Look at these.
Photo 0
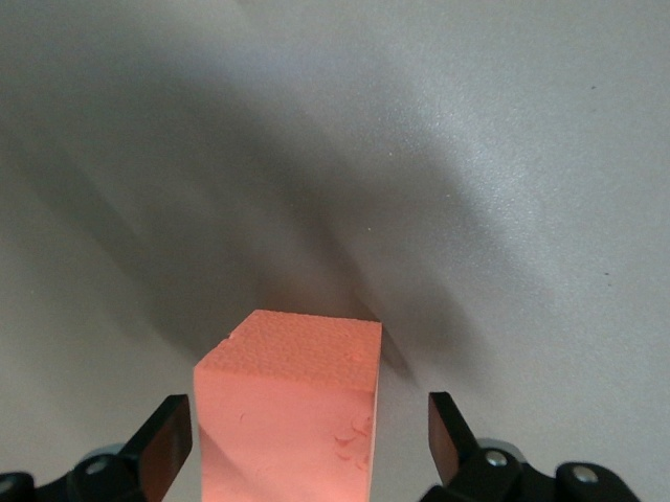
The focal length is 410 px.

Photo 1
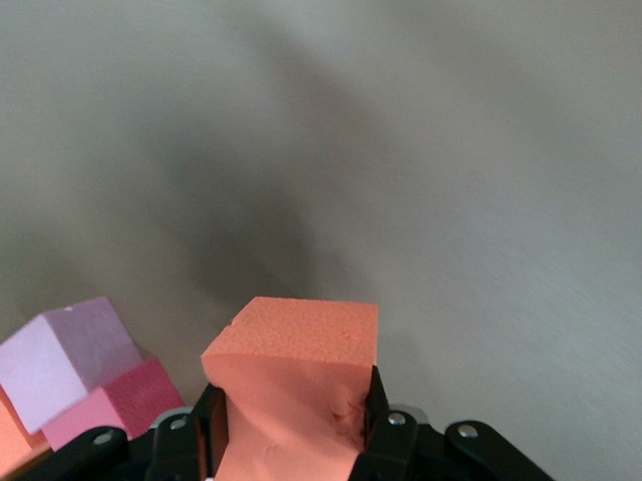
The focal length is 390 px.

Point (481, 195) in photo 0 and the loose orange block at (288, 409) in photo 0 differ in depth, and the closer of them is the loose orange block at (288, 409) in photo 0.
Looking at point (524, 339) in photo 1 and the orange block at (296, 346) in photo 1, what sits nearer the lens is the orange block at (296, 346) in photo 1.
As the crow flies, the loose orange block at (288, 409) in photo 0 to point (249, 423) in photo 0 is 0.014 m.
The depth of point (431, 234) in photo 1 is 0.263 m.
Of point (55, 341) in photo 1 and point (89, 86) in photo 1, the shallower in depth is point (55, 341) in photo 1.
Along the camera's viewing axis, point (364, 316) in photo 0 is 0.180 m out.
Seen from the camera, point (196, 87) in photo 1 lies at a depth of 0.292 m.
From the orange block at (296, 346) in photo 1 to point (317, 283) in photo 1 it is 0.146 m.
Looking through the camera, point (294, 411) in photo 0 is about 0.126 m away.
